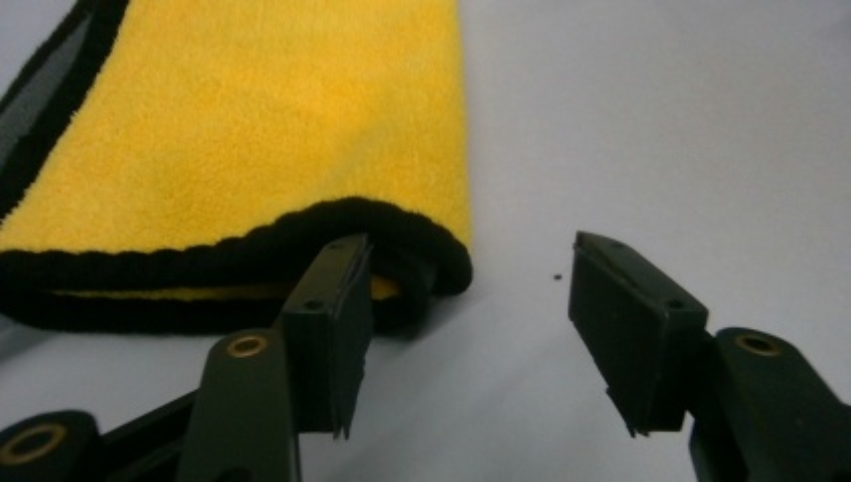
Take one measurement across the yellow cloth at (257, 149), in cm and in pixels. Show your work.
Physical size ≈ 12.6 cm
Edges: (53, 149), (464, 149)
Size in the image = 464 - 53 = 411 px
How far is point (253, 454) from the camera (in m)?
0.047
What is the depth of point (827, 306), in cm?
15.6
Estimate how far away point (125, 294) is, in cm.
12.2
